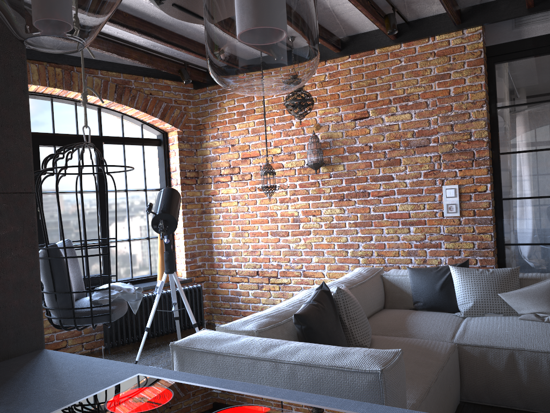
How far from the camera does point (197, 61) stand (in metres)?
4.76

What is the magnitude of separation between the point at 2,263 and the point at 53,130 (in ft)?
11.4

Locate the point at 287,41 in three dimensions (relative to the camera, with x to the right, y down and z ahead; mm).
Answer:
(20, -261, 740)

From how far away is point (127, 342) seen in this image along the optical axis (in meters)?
4.44

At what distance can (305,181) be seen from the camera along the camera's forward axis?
4.62m

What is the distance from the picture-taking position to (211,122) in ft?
16.9

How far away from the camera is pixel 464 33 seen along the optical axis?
384cm

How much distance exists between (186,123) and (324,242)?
6.61ft

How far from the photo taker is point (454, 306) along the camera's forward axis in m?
3.43

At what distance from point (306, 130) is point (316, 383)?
3.12m

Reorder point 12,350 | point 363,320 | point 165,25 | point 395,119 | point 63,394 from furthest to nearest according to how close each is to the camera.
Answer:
point 395,119 > point 165,25 > point 363,320 > point 12,350 > point 63,394

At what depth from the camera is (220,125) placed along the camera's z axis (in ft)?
16.7

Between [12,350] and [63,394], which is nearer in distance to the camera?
[63,394]

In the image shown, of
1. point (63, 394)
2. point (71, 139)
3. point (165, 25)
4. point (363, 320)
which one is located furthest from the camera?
point (71, 139)

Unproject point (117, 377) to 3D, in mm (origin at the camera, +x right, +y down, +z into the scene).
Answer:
(-401, 429, 1217)

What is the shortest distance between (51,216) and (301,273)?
38654 millimetres

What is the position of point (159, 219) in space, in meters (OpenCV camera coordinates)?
(-0.96, 0.08, 3.94)

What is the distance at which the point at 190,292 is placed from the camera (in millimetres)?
4917

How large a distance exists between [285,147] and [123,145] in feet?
5.62

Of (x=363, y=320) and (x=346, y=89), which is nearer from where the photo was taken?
(x=363, y=320)

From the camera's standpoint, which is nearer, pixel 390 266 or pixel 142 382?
pixel 142 382

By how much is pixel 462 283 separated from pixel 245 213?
2.34 metres

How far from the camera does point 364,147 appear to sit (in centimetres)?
430
